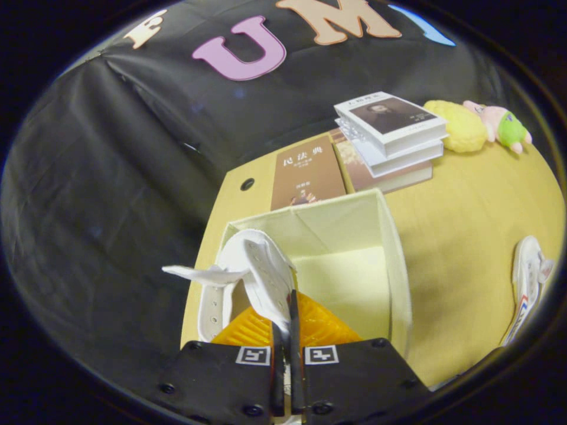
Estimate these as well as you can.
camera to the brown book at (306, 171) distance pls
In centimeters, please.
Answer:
44.7 cm
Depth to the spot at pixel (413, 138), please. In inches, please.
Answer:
10.7 in
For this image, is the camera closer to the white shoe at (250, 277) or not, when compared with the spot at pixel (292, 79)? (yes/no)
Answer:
Yes
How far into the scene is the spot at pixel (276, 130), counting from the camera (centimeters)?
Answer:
77.3 cm
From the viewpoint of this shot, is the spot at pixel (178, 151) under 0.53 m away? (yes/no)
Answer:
No
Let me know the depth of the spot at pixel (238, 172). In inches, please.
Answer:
29.1 in
